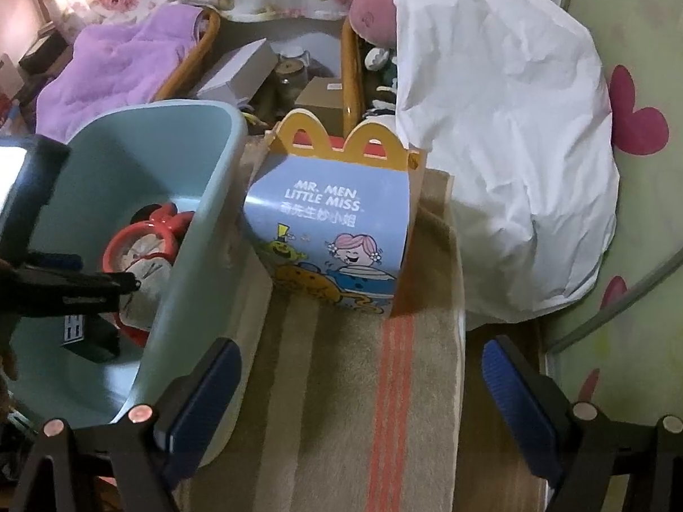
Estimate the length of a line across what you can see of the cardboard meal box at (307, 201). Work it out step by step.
Actual size ≈ 13.2 cm
Opposite edges: (250, 186), (412, 229)
Size in the image = √((412 − 250)² + (229 − 186)²) = 168 px
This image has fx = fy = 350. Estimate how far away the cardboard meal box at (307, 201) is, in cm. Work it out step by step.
Depth = focal length × actual size / size in the image = 350 × 13.2 / 168 = 27.5 cm
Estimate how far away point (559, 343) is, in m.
0.810
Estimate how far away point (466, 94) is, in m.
0.579
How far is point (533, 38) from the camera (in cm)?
53.9
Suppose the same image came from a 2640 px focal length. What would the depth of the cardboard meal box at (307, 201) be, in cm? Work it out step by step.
Depth = focal length × actual size / size in the image = 2640 × 13.2 / 168 = 207.4 cm
